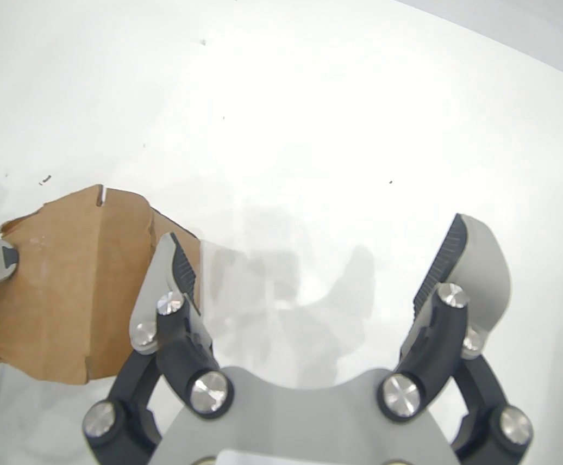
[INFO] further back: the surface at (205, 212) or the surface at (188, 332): the surface at (205, 212)
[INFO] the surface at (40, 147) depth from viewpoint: 242mm
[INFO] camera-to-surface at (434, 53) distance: 272mm
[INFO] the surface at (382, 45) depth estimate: 274mm
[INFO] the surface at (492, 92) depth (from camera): 258mm
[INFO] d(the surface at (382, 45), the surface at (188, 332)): 346mm
